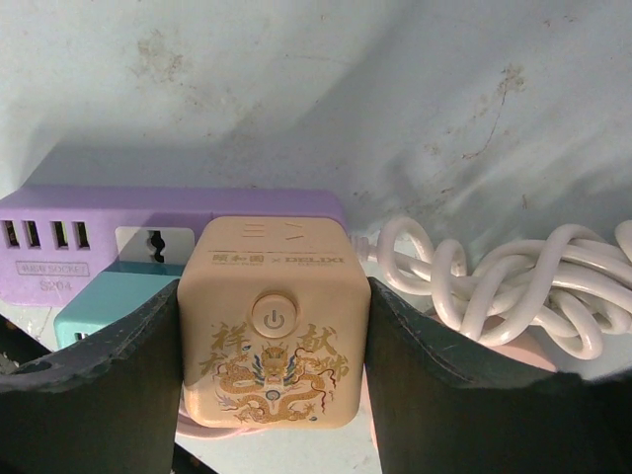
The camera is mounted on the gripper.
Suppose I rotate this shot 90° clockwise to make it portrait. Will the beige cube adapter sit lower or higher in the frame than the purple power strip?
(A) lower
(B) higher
(A) lower
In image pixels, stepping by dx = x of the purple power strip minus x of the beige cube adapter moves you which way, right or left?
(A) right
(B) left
(B) left
